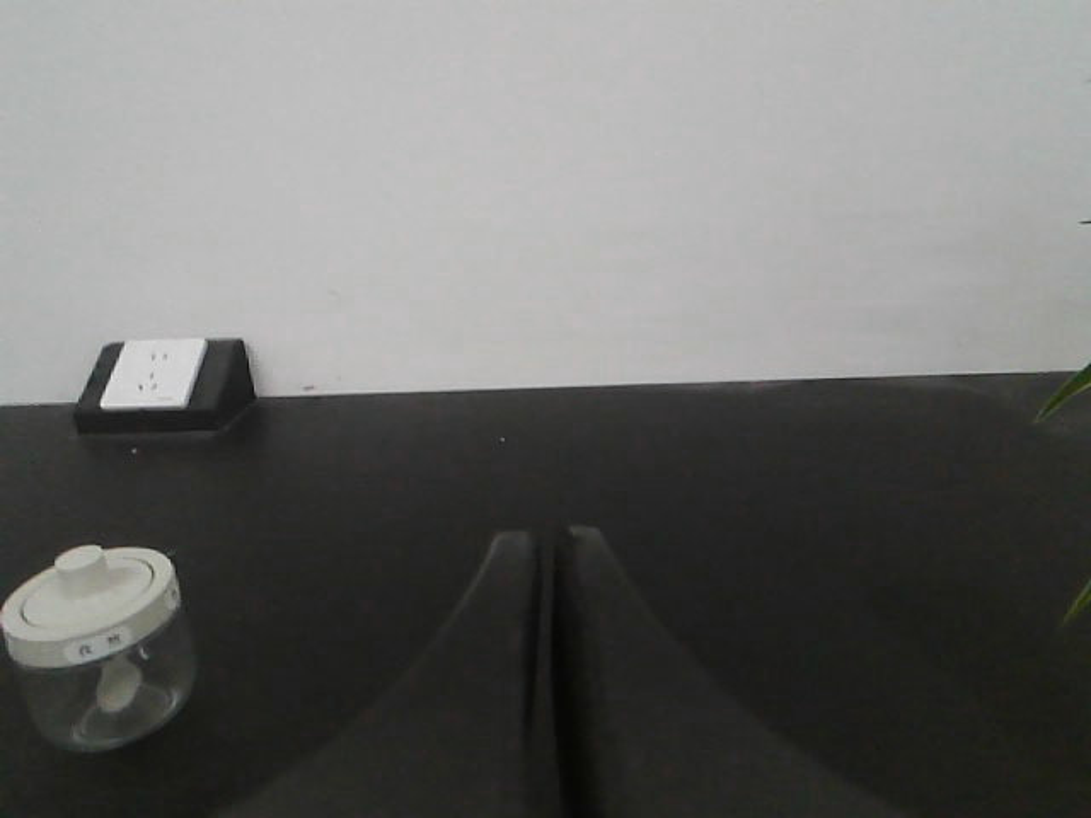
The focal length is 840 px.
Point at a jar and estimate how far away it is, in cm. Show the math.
Pixel: (96, 634)
Endpoints: (74, 549), (126, 742)
Apparent size = √((126 − 74)² + (742 − 549)²) = 200 px
True size ≈ 10.2 cm
Distance from the camera = focal length × true size ÷ apparent size = 840 × 10.2 ÷ 200 = 42.8 cm
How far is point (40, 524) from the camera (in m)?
0.660
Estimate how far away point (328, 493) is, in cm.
68.0
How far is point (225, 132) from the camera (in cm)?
79.2
